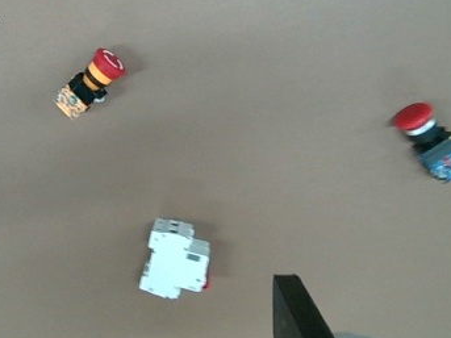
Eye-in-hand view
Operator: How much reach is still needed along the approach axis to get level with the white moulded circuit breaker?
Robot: About 37.1 centimeters.
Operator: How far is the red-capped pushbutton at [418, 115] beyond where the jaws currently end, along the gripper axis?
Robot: About 33.1 centimeters.
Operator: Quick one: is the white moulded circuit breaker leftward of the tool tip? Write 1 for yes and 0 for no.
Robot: 0
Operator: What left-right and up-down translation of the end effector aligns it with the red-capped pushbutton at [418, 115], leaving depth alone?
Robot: 26.9 centimeters to the right, 0.7 centimeters up.
